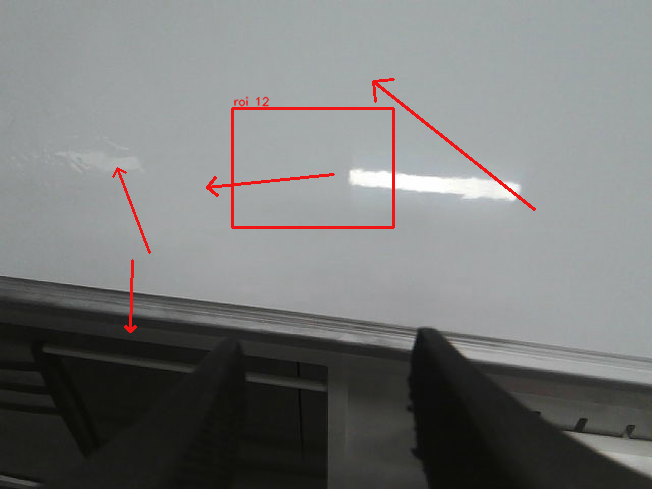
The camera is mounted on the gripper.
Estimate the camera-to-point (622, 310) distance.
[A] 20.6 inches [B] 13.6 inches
B

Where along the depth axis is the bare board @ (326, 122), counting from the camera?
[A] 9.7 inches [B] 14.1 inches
B

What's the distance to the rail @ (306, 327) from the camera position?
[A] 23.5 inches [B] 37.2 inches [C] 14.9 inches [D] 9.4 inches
C

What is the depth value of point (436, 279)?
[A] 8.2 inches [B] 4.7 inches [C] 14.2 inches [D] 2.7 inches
C

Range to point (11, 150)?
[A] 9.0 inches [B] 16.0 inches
B

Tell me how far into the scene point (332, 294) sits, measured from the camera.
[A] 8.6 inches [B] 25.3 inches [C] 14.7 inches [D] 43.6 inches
C

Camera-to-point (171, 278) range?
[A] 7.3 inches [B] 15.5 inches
B

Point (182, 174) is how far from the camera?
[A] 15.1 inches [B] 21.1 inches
A

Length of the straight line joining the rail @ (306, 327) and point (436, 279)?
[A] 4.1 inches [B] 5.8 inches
A

